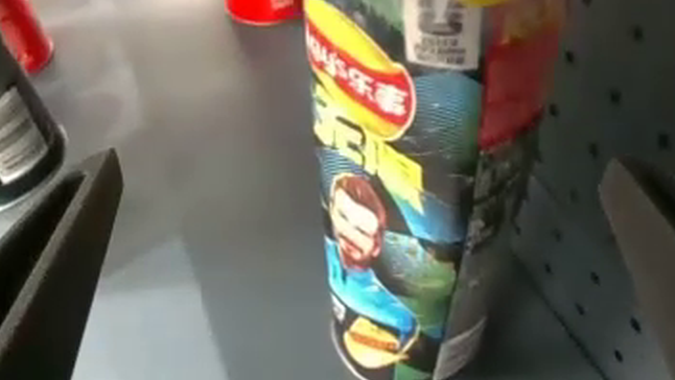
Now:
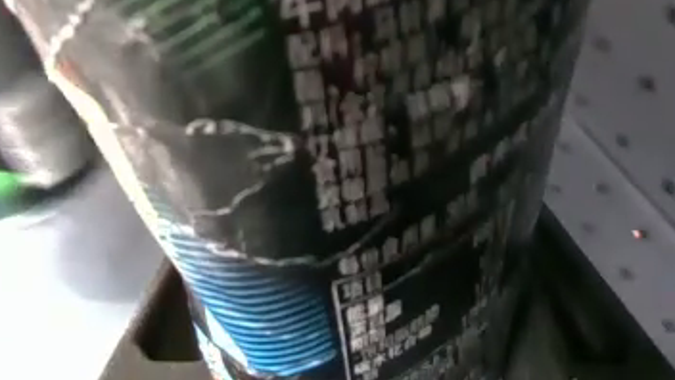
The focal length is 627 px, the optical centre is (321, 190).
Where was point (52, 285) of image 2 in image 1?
hidden
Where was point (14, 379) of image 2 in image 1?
hidden
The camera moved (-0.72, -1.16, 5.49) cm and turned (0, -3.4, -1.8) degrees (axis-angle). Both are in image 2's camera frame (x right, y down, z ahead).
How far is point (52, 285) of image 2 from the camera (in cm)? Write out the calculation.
In image 1: hidden, so can't triangulate
Depth by eye ≈ 28.5 cm
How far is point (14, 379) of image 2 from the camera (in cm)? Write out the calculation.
In image 1: hidden, so can't triangulate
Depth by eye ≈ 25.4 cm
